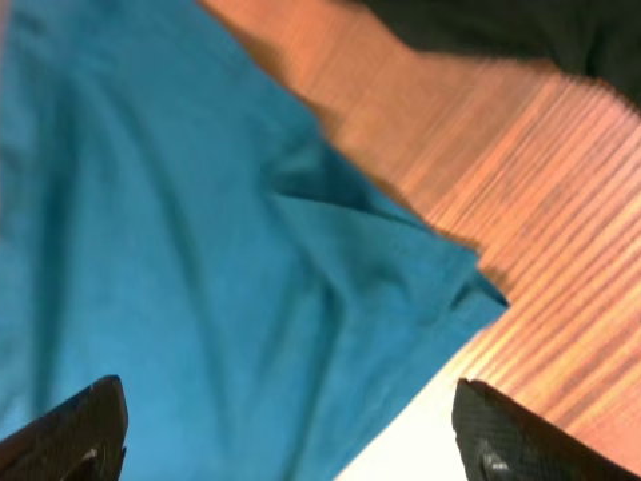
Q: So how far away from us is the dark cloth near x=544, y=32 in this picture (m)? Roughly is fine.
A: 0.22 metres
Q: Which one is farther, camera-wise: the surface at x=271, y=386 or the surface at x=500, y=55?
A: the surface at x=271, y=386
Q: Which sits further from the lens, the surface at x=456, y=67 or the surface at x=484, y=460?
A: the surface at x=456, y=67
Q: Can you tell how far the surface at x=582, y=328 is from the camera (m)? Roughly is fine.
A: 0.27 metres
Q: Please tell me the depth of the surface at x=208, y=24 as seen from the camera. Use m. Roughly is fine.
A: 0.29 metres
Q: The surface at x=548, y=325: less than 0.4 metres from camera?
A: yes
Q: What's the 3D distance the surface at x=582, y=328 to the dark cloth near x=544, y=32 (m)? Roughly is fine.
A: 0.17 metres
